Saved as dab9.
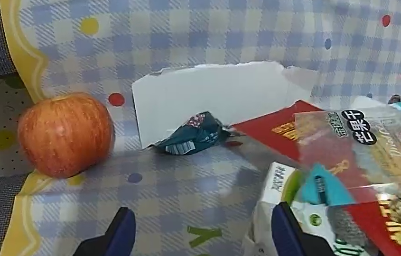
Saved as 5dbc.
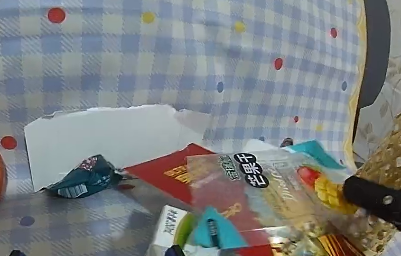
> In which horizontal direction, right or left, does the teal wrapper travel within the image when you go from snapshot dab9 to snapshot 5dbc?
left
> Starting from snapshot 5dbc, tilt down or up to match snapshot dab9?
down
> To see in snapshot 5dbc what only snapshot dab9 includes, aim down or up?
down
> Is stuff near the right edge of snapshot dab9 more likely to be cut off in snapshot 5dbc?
no
